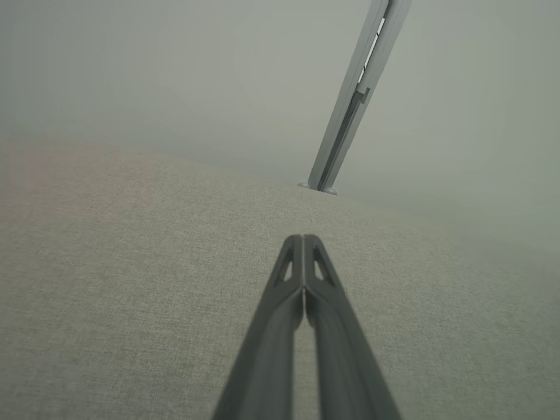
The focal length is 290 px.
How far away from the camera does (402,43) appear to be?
1.926ft

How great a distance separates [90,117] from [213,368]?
71.5 centimetres

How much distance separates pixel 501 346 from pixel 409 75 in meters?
0.571

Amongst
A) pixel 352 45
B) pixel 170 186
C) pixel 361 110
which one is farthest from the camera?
pixel 361 110

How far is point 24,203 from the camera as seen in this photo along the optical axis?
27.5cm

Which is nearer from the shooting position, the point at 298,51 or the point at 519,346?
the point at 519,346

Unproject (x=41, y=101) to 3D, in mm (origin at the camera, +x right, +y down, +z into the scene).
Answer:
(-532, -244, 682)

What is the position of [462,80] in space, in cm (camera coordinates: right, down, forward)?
(41.2, -29.5, 61.1)

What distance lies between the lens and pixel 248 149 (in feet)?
2.358

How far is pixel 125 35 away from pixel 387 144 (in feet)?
2.016

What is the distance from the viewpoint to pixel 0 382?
0.519 ft

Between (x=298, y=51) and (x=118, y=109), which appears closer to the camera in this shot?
(x=298, y=51)

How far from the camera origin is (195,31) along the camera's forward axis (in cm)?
59.4

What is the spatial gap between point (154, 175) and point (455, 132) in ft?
2.219

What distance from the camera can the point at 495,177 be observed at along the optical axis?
0.724 metres

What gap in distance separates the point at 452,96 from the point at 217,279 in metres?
0.676

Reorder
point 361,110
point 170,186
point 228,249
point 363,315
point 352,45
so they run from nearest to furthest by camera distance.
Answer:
point 363,315 < point 228,249 < point 170,186 < point 352,45 < point 361,110

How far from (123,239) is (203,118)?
487mm

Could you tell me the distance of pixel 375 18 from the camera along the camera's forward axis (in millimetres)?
562

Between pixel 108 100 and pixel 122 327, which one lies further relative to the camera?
pixel 108 100

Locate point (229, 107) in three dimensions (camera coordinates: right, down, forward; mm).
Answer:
(-111, -232, 669)

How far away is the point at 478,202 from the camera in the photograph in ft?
2.521

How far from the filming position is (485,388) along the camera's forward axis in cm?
21.5
